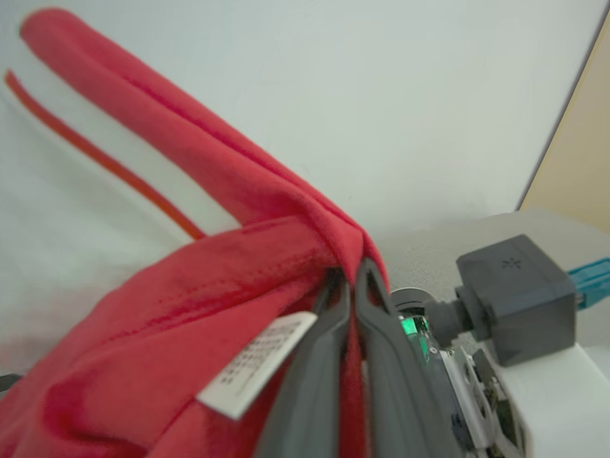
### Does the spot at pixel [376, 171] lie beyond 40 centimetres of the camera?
Yes.

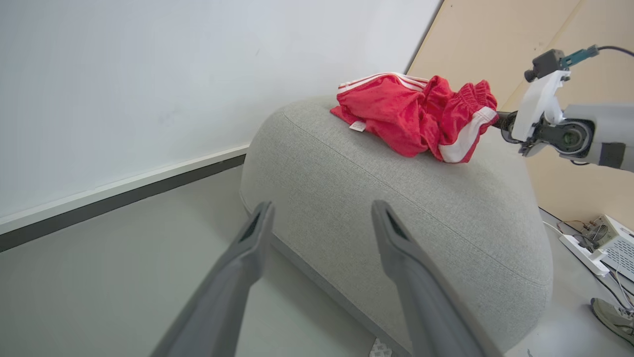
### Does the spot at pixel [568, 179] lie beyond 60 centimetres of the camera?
Yes.

